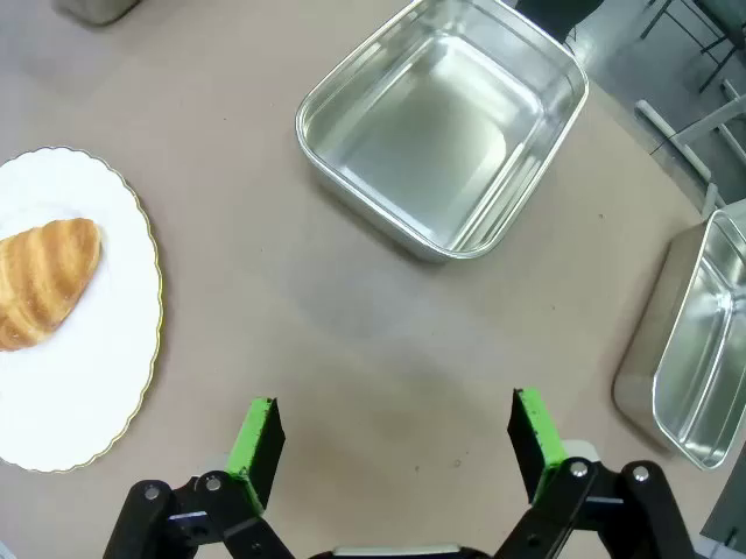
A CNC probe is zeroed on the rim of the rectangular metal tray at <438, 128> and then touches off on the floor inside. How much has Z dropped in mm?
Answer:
55
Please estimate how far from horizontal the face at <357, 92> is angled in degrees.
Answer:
81
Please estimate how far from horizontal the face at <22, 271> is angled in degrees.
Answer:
18
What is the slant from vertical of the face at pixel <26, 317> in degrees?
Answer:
50
